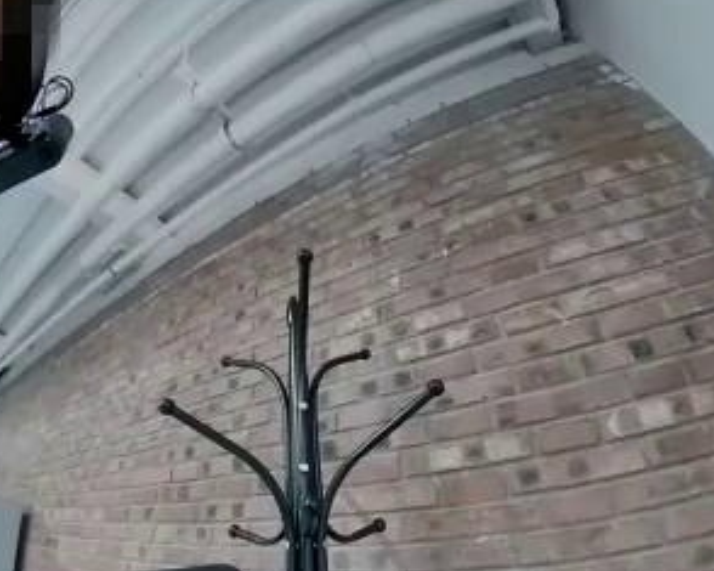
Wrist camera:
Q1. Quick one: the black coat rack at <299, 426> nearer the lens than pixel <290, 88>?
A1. yes

